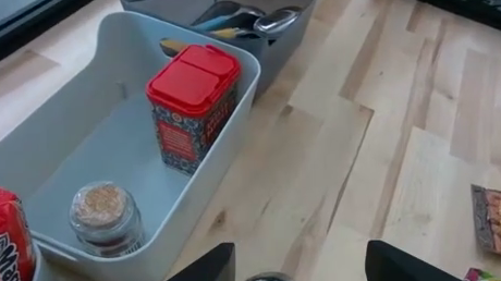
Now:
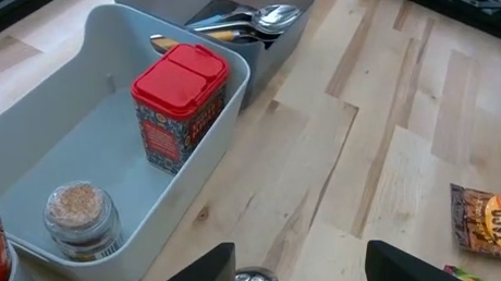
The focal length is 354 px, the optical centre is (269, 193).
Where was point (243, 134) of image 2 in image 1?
[258, 138]
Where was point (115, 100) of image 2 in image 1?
[129, 105]
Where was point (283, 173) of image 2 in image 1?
[299, 177]
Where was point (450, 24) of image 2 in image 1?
[465, 24]
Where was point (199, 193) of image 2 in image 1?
[215, 198]
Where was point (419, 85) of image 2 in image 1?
[435, 85]
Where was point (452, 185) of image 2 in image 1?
[473, 186]
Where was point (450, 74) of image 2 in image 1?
[466, 74]
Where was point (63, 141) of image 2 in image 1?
[80, 149]
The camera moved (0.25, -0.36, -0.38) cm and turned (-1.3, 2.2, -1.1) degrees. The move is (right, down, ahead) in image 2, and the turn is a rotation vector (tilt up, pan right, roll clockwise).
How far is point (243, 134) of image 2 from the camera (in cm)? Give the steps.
Same point in image 1: (258, 138)
Lens distortion: small
With the camera's turn undone = (258, 138) rotated by (1.3, -2.2, 1.1) degrees = (245, 129)
Parallax in y = 129 - 134 = -5 px, too small to triangulate
Depth by eye ≈ 33.8 cm
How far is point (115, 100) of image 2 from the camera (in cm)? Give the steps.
Same point in image 1: (129, 105)
Lens distortion: small
With the camera's turn undone = (129, 105) rotated by (1.3, -2.2, 1.1) degrees = (114, 92)
Parallax in y = 92 - 100 = -8 px, too small to triangulate
Depth by eye ≈ 32.7 cm
